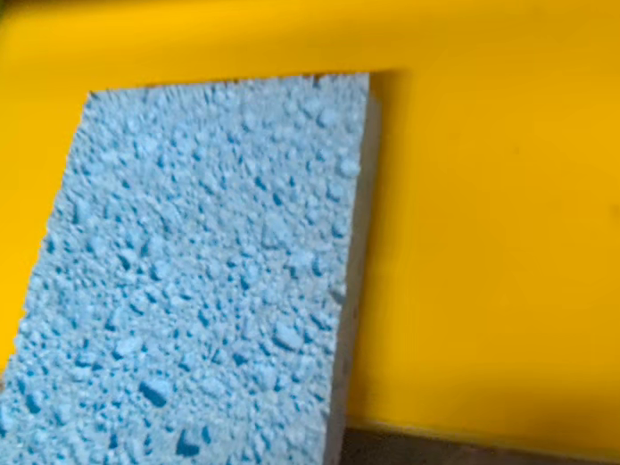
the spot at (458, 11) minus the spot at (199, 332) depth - 30 mm
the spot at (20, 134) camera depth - 178 mm
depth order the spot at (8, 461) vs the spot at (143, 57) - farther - the spot at (143, 57)
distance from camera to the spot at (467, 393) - 114 mm
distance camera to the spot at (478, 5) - 149 mm
